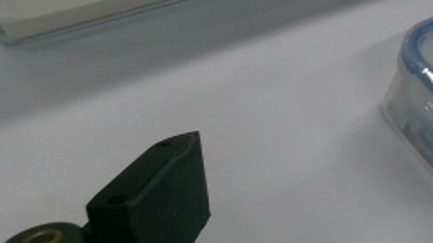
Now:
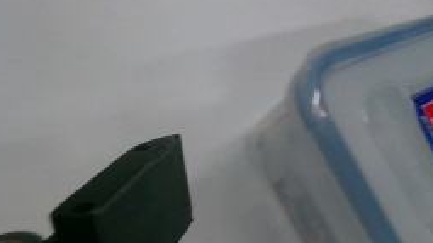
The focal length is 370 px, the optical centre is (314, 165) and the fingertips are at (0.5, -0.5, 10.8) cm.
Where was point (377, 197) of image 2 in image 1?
out of view
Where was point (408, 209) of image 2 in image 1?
out of view
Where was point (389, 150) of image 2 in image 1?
out of view
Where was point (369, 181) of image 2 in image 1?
out of view
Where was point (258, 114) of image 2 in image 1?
[385, 89]
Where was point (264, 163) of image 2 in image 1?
[393, 118]
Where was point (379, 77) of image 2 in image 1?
out of view
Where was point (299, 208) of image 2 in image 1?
[423, 138]
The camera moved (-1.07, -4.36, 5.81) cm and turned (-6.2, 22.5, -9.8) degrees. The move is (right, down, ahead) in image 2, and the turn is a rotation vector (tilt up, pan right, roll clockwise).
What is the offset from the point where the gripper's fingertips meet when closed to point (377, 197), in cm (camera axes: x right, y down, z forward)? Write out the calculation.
Same point in image 1: out of view, so can't triangulate
Estimated depth ≈ 10.3 cm
Right of the camera = (x - centre x) · depth / focal length = (377 - 314) · 10.3 / 370 = 1.8 cm
Down from the camera = (y - centre y) · depth / focal length = (197 - 165) · 10.3 / 370 = 0.9 cm
From the fingertips = (right, down, depth) - fingertips = (1.8, 0.9, 10.3) - (0.5, -0.5, 10.8) = (1.3, 1.4, -0.5) cm
Between the fingers? maybe
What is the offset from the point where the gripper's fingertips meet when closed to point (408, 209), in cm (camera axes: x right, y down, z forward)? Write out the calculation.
Same point in image 1: out of view, so can't triangulate
Estimated depth ≈ 10.9 cm
Right of the camera = (x - centre x) · depth / focal length = (408 - 314) · 10.9 / 370 = 2.8 cm
Down from the camera = (y - centre y) · depth / focal length = (209 - 165) · 10.9 / 370 = 1.3 cm
From the fingertips = (right, down, depth) - fingertips = (2.8, 1.3, 10.9) - (0.5, -0.5, 10.8) = (2.3, 1.8, 0.1) cm
Between the fingers? maybe
